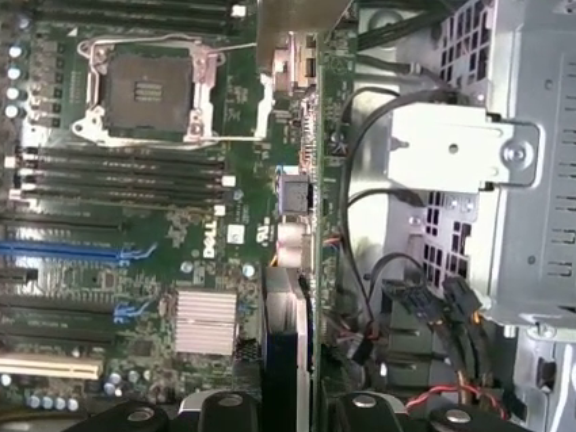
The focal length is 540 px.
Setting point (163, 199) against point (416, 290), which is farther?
point (163, 199)

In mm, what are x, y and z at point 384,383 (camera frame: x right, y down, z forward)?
(57, 100, 323)

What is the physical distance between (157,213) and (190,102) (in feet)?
0.266

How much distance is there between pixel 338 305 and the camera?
1.276 feet

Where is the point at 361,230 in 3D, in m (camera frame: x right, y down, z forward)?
(0.053, 0.011, 0.397)

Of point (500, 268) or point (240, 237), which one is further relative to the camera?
point (240, 237)

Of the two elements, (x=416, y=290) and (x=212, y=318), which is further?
(x=212, y=318)

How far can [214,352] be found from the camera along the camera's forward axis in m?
0.377

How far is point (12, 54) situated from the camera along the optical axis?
1.150ft

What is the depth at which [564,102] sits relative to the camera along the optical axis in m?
0.304

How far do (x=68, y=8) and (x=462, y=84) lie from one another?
271 mm

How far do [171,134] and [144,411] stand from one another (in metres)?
0.290

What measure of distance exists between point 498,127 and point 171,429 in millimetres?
262

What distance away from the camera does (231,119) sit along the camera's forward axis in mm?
372

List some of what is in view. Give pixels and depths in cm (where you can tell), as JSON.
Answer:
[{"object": "gpu", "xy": [300, 137]}, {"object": "motherboard", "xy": [100, 178], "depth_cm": 36.7}, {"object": "metal drive cage", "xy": [549, 164], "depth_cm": 30.7}]

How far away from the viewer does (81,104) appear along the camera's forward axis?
363 millimetres

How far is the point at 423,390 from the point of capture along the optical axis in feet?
1.049

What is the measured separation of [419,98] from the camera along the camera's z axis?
31.5 cm
